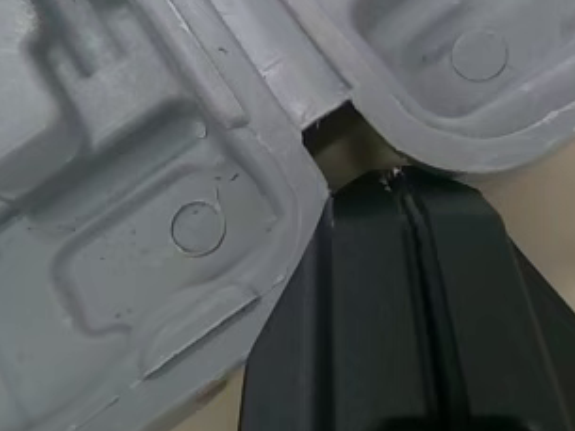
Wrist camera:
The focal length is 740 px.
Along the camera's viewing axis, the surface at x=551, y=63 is 3.7 inches out.
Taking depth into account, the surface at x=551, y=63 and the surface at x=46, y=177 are 2.8 inches apart.
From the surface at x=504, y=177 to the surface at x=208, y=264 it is 1.8 inches.
